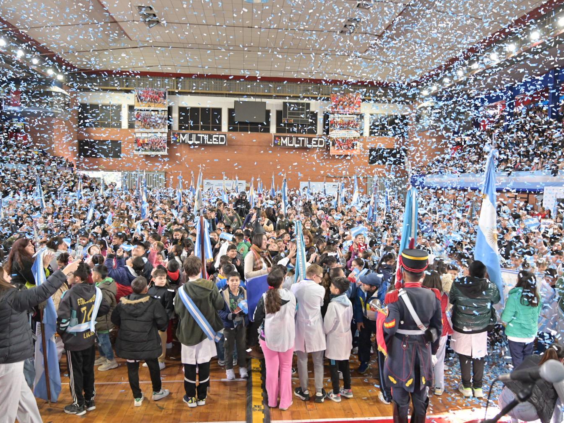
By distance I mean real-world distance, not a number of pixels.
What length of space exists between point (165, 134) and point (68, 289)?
20766mm

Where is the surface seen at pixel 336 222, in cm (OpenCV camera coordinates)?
(144, 28, 1091)

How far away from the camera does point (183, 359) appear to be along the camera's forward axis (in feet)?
13.8

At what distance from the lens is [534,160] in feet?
43.2

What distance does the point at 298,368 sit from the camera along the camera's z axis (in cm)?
445

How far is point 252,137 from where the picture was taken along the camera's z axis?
2572 centimetres

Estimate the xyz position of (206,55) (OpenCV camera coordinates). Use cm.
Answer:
(-350, -725, 1955)

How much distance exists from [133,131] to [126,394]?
22632 mm

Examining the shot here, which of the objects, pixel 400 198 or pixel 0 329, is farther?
pixel 400 198

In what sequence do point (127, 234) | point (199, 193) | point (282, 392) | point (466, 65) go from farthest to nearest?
point (466, 65) → point (127, 234) → point (199, 193) → point (282, 392)

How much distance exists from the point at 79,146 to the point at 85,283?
23.3 metres

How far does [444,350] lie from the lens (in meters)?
4.42

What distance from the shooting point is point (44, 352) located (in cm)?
414

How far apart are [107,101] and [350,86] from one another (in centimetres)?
1456

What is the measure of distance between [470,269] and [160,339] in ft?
10.6

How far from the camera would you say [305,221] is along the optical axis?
986 centimetres

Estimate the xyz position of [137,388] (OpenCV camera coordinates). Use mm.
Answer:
(-1471, 1798, 4294)

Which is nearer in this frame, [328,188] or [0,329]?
[0,329]

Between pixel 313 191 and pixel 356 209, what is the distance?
486 inches

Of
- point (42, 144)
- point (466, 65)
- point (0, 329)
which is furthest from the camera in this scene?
point (42, 144)

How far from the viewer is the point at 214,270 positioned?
234 inches

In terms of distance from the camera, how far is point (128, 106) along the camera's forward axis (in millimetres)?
25087

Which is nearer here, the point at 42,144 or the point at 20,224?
the point at 20,224
